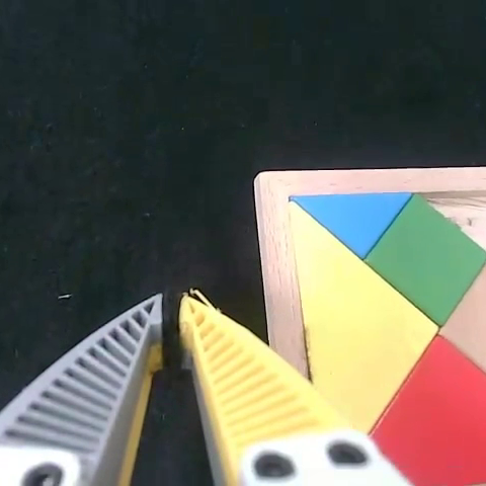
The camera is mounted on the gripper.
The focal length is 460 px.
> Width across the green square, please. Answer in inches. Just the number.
1.5
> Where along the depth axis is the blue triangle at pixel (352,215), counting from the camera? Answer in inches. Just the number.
7.2
